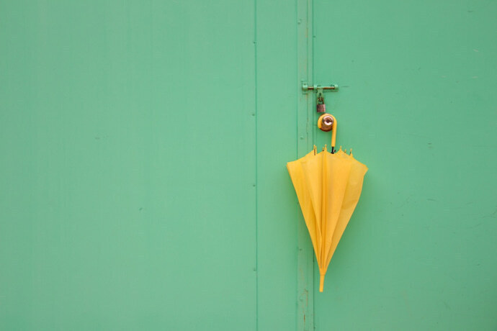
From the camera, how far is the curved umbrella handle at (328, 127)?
Looks like 1.832 meters.
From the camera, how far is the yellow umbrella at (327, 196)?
Looks like 1.740 meters.
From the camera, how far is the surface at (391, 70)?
Looks like 1.852 meters.
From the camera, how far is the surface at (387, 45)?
Looks like 1.849 meters.
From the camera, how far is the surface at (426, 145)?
Looks like 1.856 meters.
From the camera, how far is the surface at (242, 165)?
Looks like 1.868 meters.
